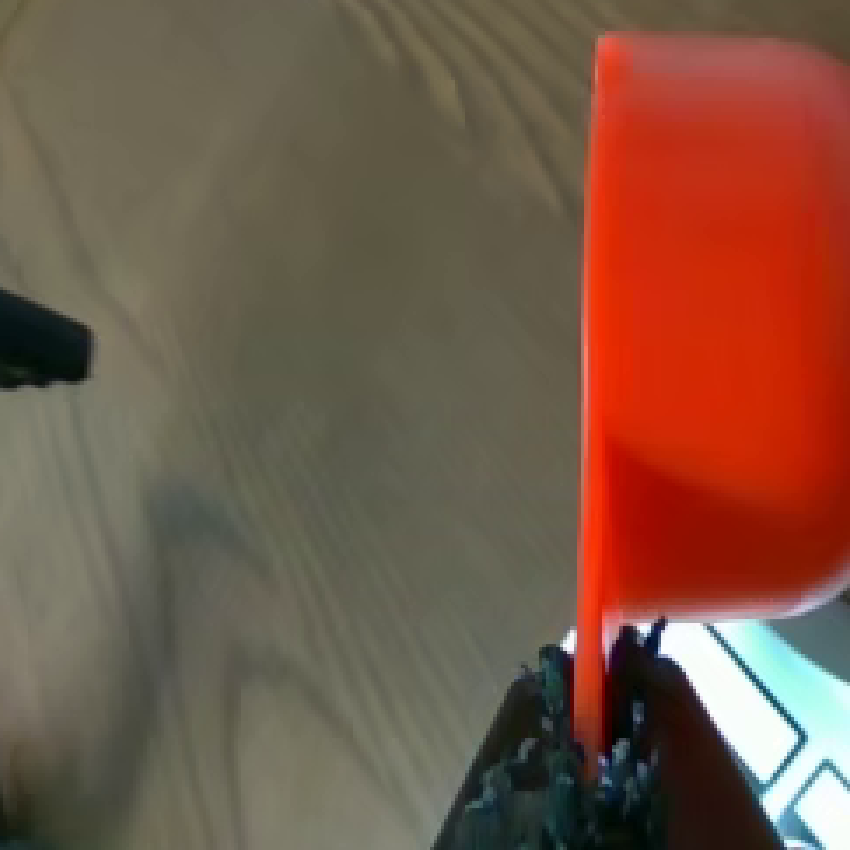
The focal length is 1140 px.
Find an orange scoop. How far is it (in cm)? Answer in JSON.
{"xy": [743, 208], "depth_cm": 9.8}
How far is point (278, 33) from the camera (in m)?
0.569
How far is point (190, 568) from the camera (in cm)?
47.8
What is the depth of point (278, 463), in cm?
46.0
